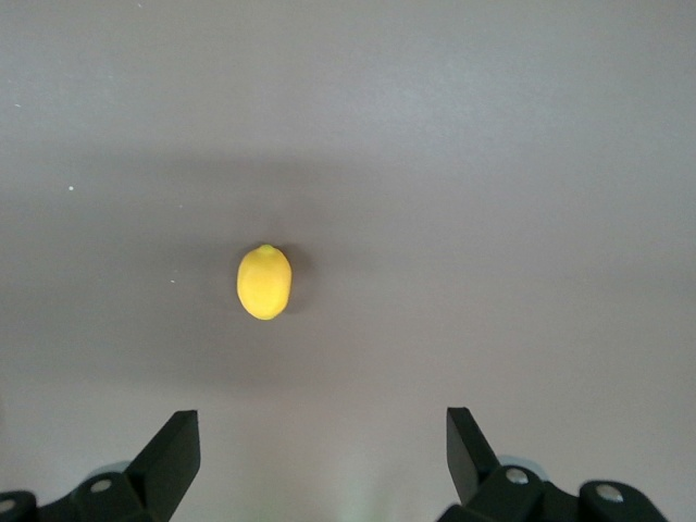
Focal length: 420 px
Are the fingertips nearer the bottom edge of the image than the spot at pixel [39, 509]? no
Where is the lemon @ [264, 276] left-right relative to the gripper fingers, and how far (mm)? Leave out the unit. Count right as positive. -84
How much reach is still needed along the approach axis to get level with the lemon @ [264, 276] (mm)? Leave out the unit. 318
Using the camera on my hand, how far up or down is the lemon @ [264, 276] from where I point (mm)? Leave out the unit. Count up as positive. +7
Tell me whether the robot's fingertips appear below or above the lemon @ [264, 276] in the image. below
